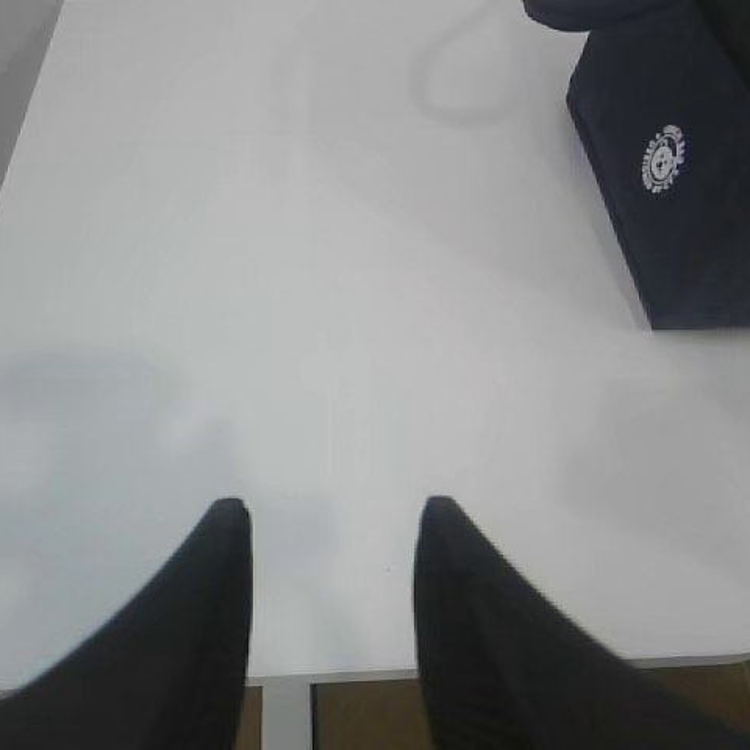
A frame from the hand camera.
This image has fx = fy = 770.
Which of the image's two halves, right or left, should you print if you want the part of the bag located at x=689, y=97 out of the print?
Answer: left
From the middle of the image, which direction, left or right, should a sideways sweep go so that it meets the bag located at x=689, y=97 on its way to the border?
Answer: right
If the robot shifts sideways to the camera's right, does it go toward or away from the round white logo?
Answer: toward
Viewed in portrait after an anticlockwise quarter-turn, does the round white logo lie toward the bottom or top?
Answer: top
